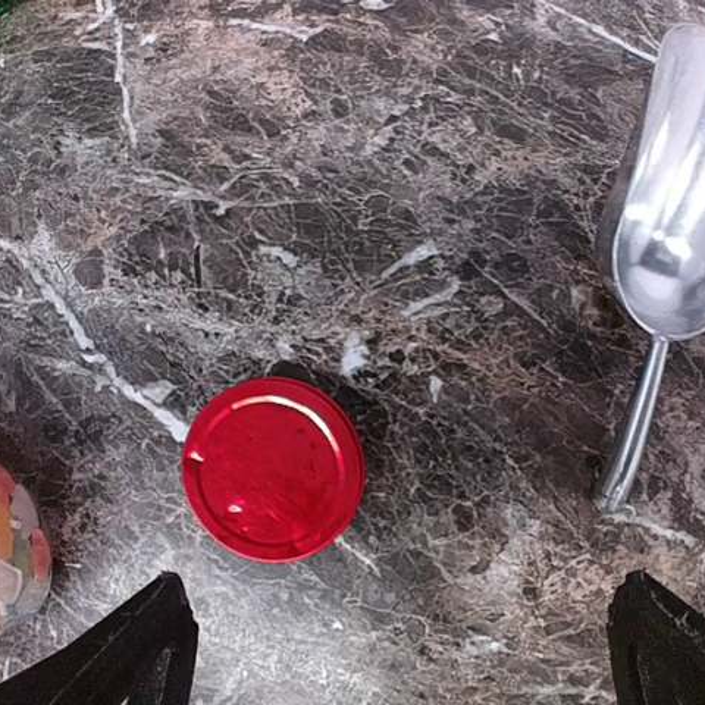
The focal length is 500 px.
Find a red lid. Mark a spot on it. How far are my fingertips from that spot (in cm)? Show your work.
Where the fingertips would meet: at (402, 608), depth ≈ 9.4 cm
Red lid: at (272, 454), depth ≈ 16.0 cm
Ahead = object depth − fingertip depth = 16.0 − 9.4 = 6.6 cm
Right of the fingertips ≈ -4.2 cm
Down from the fingertips ≈ -1.9 cm
Straight-line distance = √(ahead² + right² + down²) = √(6.6² + (-4.2)² + (-1.9)²) = 8.1 cm
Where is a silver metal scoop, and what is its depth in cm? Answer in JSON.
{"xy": [683, 213], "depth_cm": 14.6}
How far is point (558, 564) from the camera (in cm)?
17.3
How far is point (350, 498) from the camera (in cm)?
16.0
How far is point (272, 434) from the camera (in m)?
0.160
